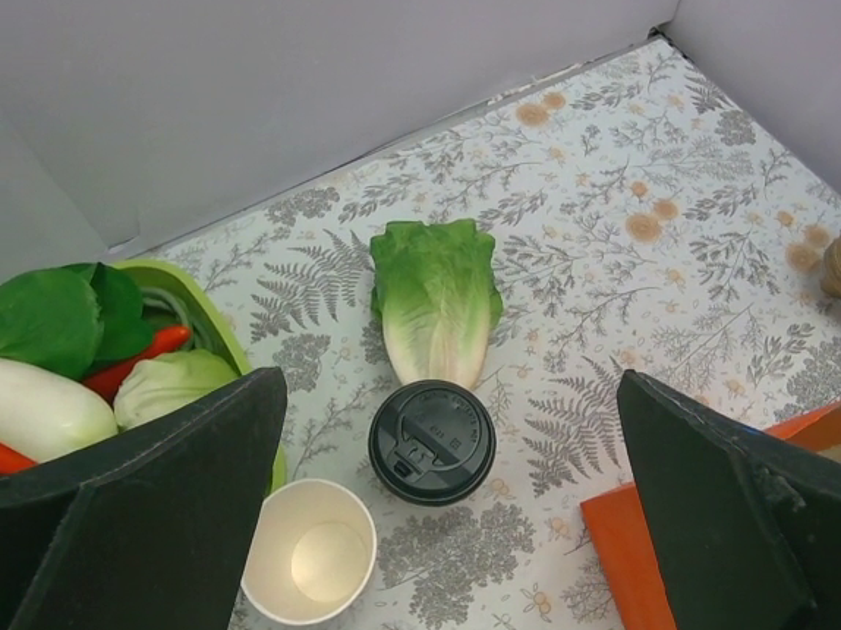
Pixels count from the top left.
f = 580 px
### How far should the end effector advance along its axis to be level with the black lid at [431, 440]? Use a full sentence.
The along-axis distance from the fingertips to the black lid at [431, 440] works out to 106 mm.

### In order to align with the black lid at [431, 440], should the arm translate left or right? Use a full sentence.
To bring the tool in line with the black lid at [431, 440], nudge it left.

